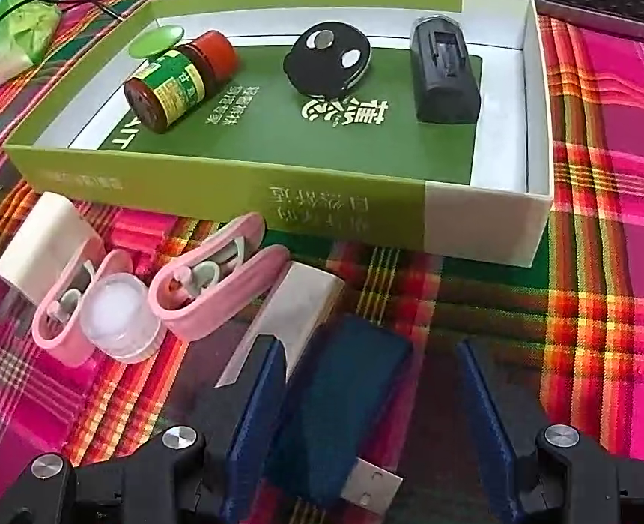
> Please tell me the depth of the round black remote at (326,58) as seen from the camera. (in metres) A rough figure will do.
0.20
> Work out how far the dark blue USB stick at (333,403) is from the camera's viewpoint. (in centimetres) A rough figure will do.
12
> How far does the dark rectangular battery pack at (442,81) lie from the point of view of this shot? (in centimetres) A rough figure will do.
17
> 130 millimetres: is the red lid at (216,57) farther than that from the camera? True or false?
true
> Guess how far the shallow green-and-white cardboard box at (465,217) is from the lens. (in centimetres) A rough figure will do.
13
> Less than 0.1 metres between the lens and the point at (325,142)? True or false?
false
